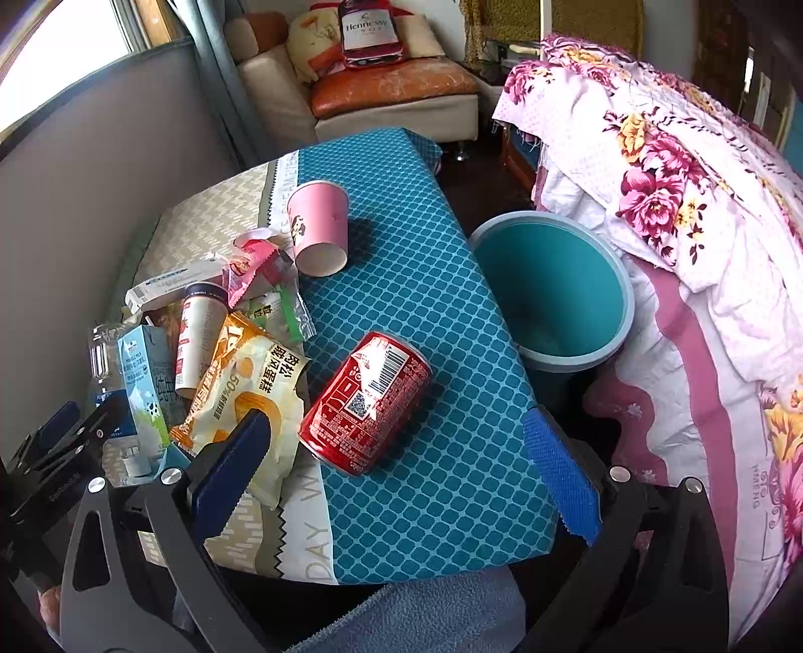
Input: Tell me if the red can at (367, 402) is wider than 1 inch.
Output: Yes.
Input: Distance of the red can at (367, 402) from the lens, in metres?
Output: 0.192
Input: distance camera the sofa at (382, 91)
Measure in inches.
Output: 35.4
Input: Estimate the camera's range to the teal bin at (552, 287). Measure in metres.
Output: 0.477
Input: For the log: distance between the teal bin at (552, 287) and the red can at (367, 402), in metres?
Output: 0.419
